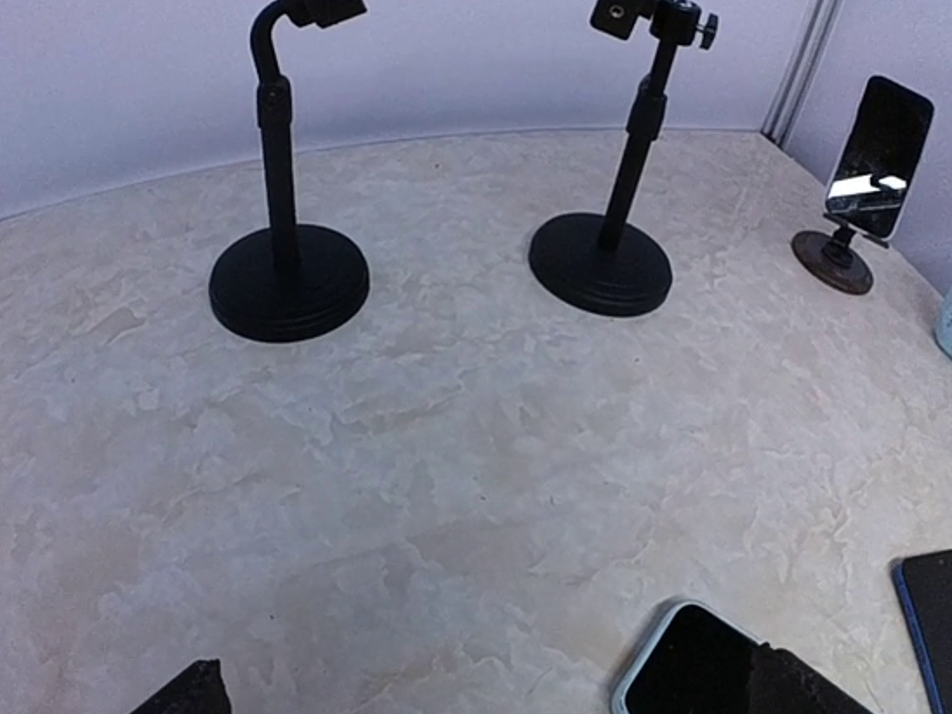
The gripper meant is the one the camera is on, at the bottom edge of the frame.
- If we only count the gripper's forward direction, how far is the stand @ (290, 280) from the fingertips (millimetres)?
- About 322 mm.
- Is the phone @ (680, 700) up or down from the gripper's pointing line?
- Down.
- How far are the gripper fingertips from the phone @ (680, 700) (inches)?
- About 7.9 in.
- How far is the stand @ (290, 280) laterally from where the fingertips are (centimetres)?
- 12.7 cm to the left.
